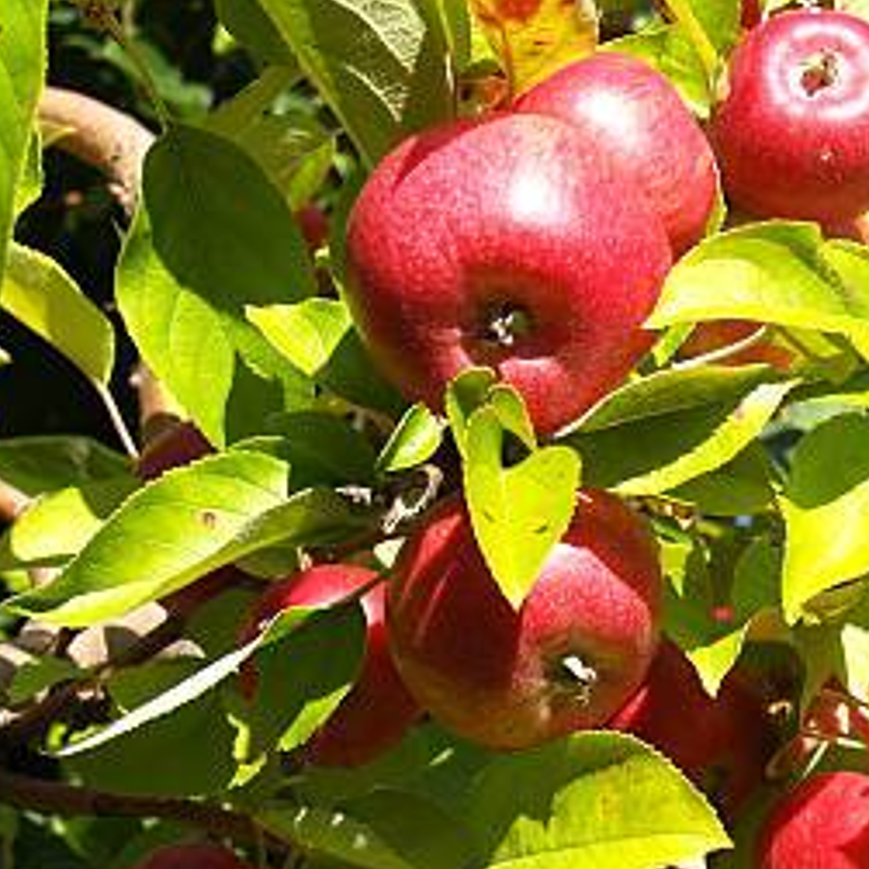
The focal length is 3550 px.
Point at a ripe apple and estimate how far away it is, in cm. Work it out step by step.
Pixel: (507, 264)
Endpoints: (351, 219), (656, 302)
Apparent span = sqrt((656 - 351)^2 + (302 - 219)^2) = 316 px
Real span ≈ 6.9 cm
Distance from the camera = focal length * real span / apparent span = 3550 * 6.9 / 316 = 77.5 cm
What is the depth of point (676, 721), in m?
0.914
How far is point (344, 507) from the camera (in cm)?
80.1
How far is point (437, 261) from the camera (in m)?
0.769
